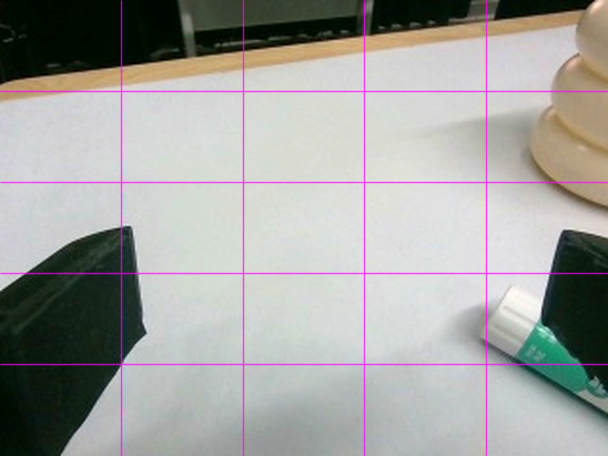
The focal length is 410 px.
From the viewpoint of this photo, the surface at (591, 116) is 0.219 m away.
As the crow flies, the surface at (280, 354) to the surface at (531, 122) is 0.268 m.
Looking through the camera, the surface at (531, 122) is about 0.312 m away.
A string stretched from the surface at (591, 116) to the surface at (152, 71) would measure 0.377 m.
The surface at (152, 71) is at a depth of 0.415 m.
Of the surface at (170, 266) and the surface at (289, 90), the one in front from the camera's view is the surface at (170, 266).
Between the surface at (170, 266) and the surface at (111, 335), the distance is 0.124 m.
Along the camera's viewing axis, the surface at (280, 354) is 0.166 m out.
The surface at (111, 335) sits 0.078 m from the camera.
